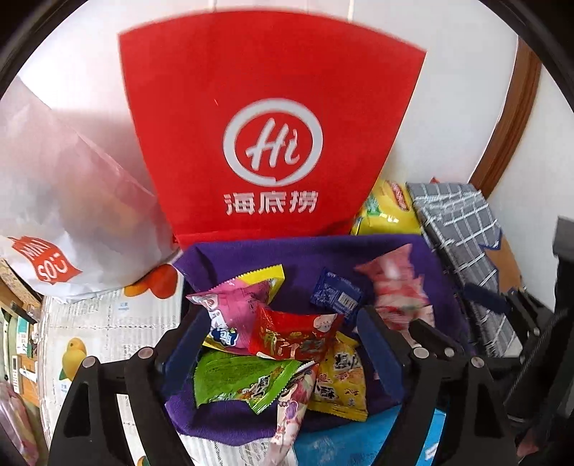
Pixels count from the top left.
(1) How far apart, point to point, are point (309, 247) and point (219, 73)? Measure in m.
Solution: Around 0.212 meters.
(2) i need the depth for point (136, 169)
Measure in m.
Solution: That's 0.254 meters.
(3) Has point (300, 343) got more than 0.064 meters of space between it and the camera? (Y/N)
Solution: Y.
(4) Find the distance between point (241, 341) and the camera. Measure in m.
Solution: Approximately 0.175 meters.
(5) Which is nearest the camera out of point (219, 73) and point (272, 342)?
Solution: Point (219, 73), I think.
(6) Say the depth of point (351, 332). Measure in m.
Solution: It's roughly 0.229 meters from the lens.
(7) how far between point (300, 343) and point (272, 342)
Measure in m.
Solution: Around 0.020 meters.
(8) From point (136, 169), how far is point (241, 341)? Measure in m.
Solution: Close to 0.275 meters.
